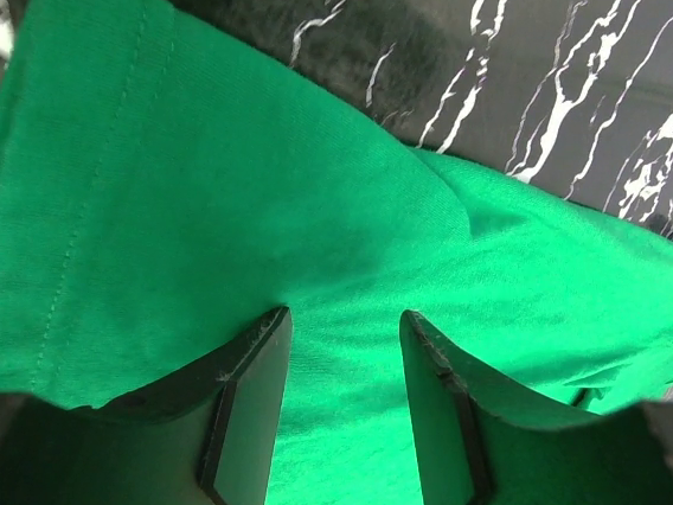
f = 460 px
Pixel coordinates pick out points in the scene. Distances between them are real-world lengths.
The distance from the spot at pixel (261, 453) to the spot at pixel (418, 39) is one hundred twenty millimetres.
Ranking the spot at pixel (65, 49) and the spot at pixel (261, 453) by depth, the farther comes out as the spot at pixel (261, 453).
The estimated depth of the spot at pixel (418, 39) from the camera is one hundred thirty millimetres.
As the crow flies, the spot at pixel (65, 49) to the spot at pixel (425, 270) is one hundred twenty-eight millimetres.
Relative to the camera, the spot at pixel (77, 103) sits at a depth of ninety-three millimetres.
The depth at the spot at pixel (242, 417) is ninety-five millimetres.
